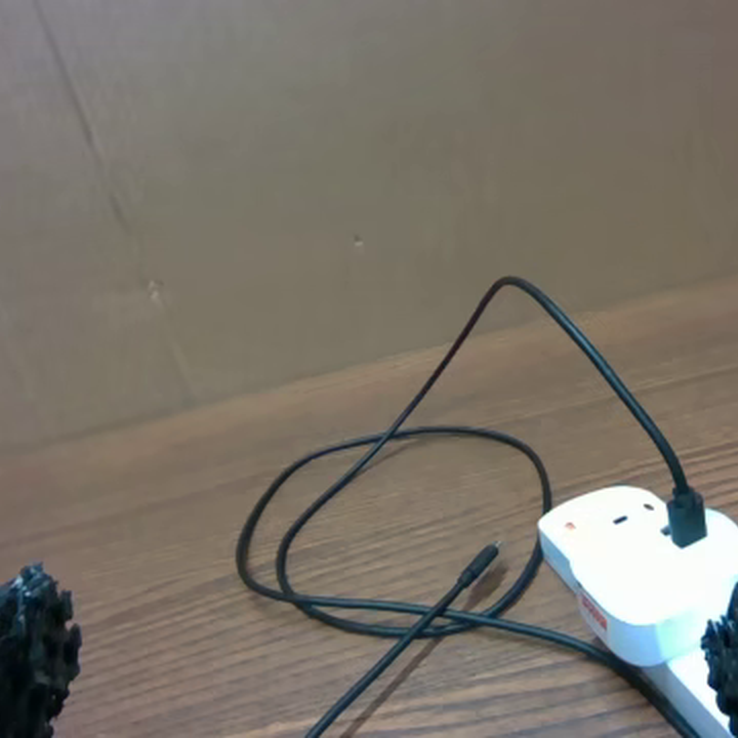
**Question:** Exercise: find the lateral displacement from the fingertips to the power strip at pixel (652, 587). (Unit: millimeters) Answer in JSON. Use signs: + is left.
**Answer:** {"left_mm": -94}

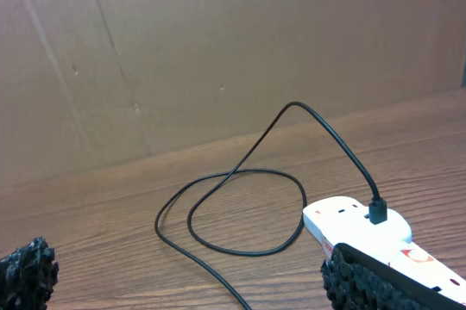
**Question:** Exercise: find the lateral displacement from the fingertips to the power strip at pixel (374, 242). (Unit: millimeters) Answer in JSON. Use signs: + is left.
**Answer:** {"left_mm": -149}

